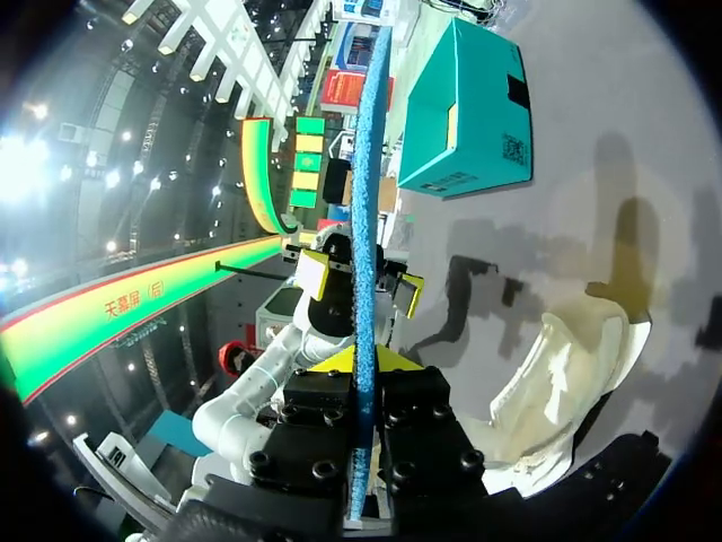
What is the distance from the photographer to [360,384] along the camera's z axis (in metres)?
0.079

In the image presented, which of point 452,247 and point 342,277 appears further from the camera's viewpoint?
point 452,247

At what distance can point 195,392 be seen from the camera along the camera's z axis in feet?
16.583

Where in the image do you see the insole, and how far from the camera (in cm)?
(367, 204), 7.5 cm

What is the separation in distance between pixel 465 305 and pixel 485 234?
152mm

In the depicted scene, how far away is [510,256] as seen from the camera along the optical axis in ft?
1.097

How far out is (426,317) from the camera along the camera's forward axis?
0.654 meters

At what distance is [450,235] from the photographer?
1.900 ft

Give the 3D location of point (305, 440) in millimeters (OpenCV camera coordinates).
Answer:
(-19, 55, 56)

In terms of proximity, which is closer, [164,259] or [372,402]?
[372,402]

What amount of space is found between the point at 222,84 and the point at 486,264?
7.632m

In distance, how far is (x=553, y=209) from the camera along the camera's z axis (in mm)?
242

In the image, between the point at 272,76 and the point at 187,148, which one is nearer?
the point at 187,148

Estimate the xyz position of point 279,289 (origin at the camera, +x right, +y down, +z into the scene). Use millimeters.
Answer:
(-2496, 854, 6526)

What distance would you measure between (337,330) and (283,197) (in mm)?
8059

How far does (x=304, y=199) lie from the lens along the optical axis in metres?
7.361

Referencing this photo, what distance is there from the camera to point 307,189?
725.2 cm

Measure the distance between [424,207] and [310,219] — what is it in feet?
23.952
